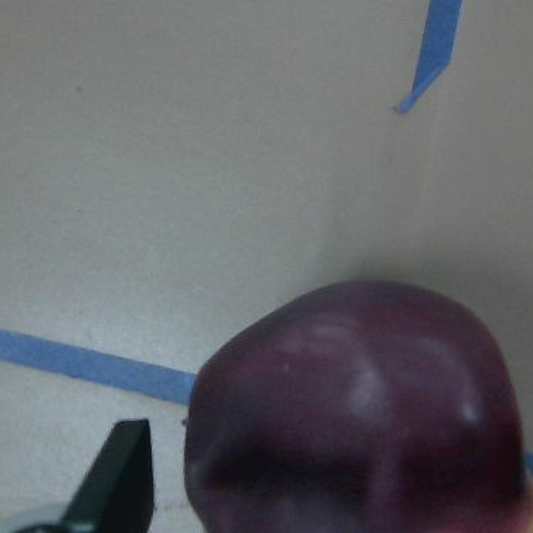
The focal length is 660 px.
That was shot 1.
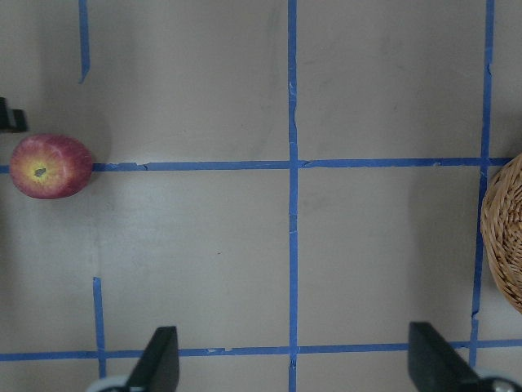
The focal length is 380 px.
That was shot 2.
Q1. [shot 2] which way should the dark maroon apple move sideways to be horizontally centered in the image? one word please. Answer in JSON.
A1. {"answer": "right"}

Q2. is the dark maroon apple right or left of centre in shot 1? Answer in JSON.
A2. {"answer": "right"}

